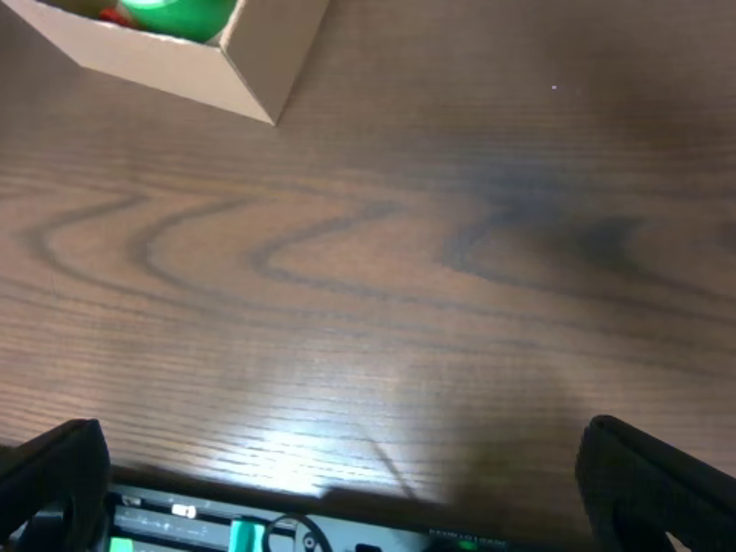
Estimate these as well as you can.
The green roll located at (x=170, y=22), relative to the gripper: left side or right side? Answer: left
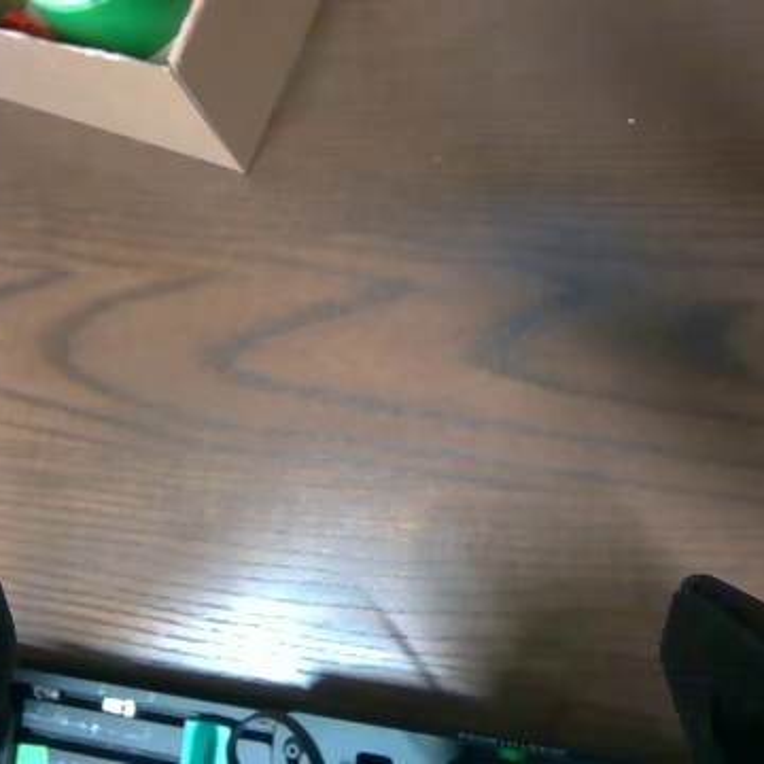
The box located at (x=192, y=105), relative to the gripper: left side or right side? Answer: left
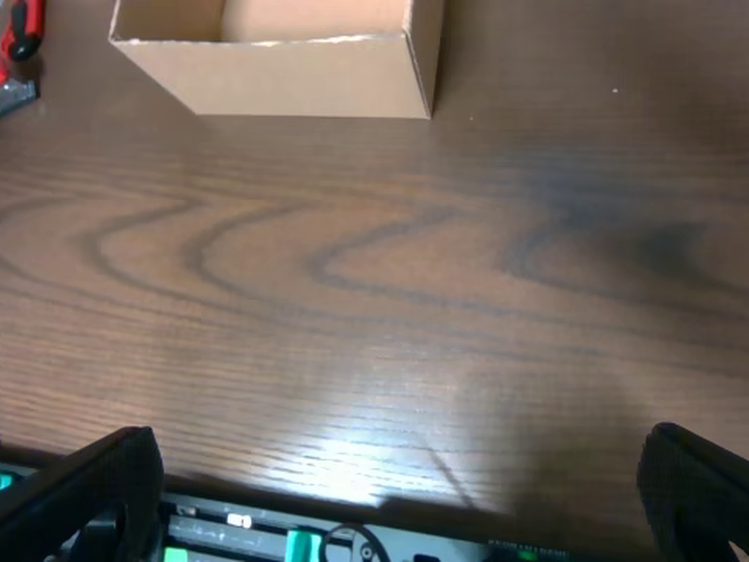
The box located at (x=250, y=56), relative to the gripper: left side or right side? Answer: left
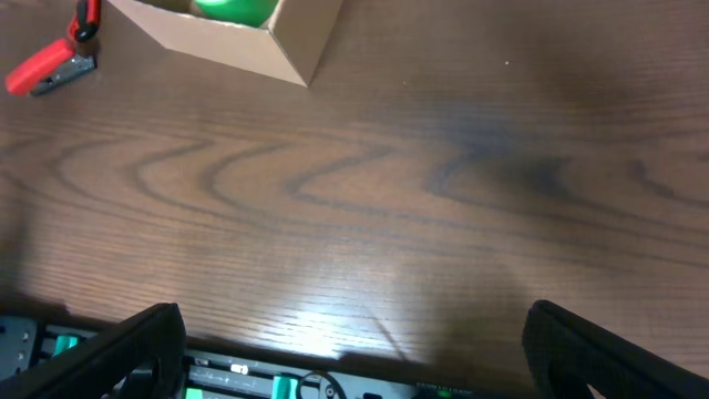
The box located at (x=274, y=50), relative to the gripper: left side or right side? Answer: left
